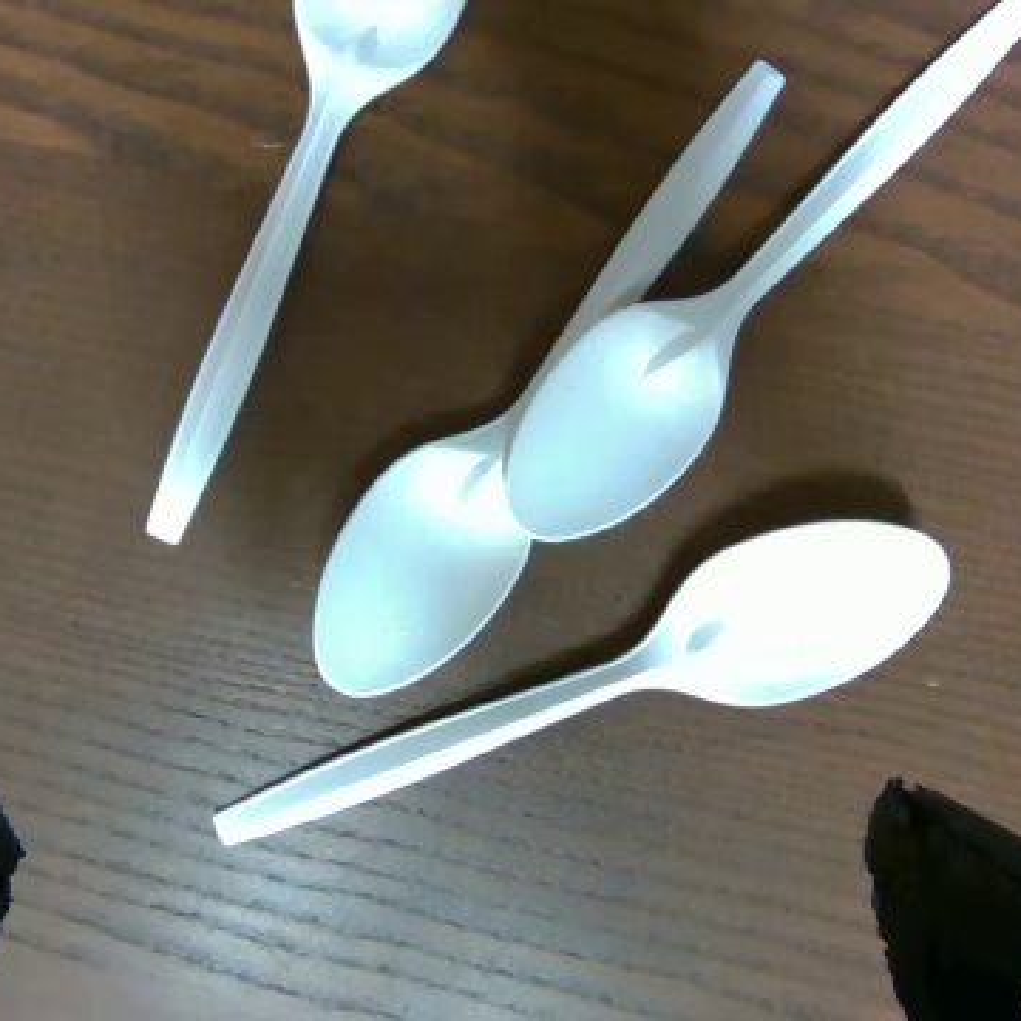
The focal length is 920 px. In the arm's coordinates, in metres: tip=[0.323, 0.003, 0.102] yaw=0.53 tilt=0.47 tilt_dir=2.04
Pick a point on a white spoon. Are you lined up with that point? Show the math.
White spoon: at (804, 605)
Where the gripper would land: (410, 680)
Gap right in the picture ≈ 0.084 m
Gap up in the picture ≈ 0.016 m
Picture right, in the arm's axes = (cos(yaw), sin(yaw)) = (cos(0.53), sin(0.53)) = (0.863, 0.506)
Picture up, in the arm's axes = (-sin(yaw), cos(yaw)) = (-0.506, 0.863)
Move = gap right × picture right + gap up × picture up = 0.084 × (0.863, 0.506) + 0.016 × (-0.506, 0.863) = (0.064, 0.056) m
New position = tip + move = (0.323, 0.003) + (0.064, 0.056) = (0.387, 0.059) m
Distance to move = √(0.064² + 0.056²) = 0.085 m
Lined up (within 0.02 m)? 0.085 ≥ 0.02, so no
